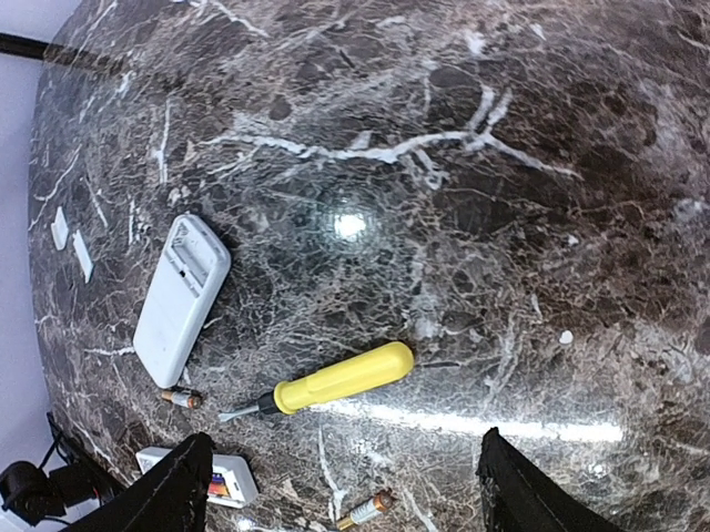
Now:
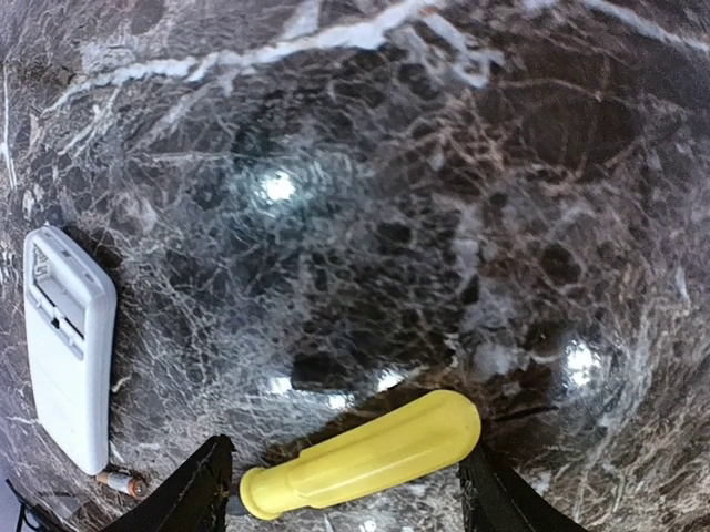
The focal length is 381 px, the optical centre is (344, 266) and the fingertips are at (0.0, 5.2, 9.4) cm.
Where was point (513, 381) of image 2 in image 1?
[434, 343]
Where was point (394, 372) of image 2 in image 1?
[375, 327]
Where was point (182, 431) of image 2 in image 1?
[245, 357]
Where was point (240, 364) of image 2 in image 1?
[296, 314]
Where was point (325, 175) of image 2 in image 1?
[359, 221]
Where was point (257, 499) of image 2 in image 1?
[284, 396]
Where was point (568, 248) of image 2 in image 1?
[467, 274]
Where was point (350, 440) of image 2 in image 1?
[344, 361]
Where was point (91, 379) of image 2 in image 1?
[197, 313]
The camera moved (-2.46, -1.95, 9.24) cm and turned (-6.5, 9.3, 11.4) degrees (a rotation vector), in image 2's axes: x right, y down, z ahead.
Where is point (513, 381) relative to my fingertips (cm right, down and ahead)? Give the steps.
Match in image 1: (434, 343)
Lens distortion: too large to triangulate
Estimated depth ≈ 8.6 cm
Right of the camera ≈ 4.2 cm
Down from the camera ≈ 2.9 cm
From the fingertips = (right, down, depth) - fingertips = (4.2, 2.9, 8.6) - (0.0, 5.2, 9.4) = (4.2, -2.3, -0.8) cm
Between the fingers? no
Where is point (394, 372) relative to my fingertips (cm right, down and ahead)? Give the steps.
Match in image 1: (375, 327)
Lens distortion: small
With the camera's turn undone = (375, 327) rotated by (6.5, -9.3, -11.4) degrees = (320, 282)
Disparity in y = 282 - 372 = -90 px
Pixels from centre = 282 - 266 = 16 px
Depth = (focal length × move down - pixels from centre × move ahead) / disparity = (381 × (-1.95) - 16 × 9.24) / (-90) = (-742.95 - 147.84) / (-90) = -890.79 / (-90) = 9.9 cm
Right of the camera = (x - centre x) × depth / focal length = (394 - 344) × 9.9 / 381 = 1.3 cm
Down from the camera = (y - centre y) × depth / focal length = (372 - 266) × 9.9 / 381 = 2.8 cm
From the fingertips = (right, down, depth) - fingertips = (1.3, 2.8, 9.9) - (0.0, 5.2, 9.4) = (1.3, -2.4, 0.5) cm
Between the fingers? no
